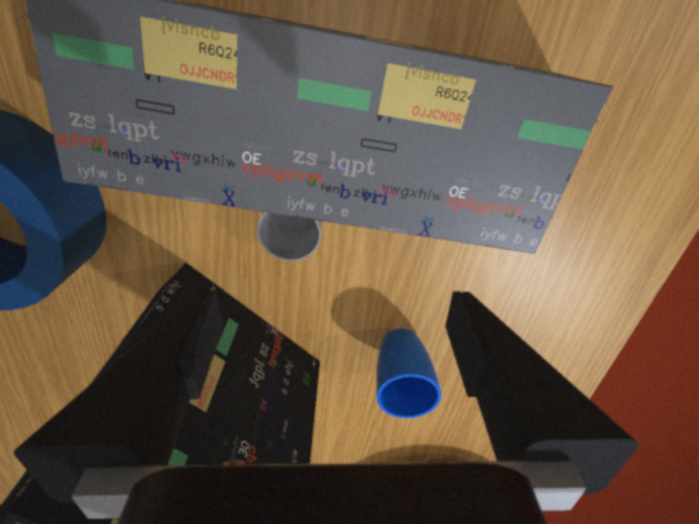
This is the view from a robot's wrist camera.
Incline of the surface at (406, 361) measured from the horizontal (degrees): 88
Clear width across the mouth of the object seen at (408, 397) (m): 0.041
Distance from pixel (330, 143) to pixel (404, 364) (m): 0.163
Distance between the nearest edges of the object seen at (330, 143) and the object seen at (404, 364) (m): 0.105
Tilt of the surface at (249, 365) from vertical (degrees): 0
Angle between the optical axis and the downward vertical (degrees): 31
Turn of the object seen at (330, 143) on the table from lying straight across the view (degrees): 9
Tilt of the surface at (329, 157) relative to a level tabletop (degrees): 0
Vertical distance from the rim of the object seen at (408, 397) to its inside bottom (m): 0.053
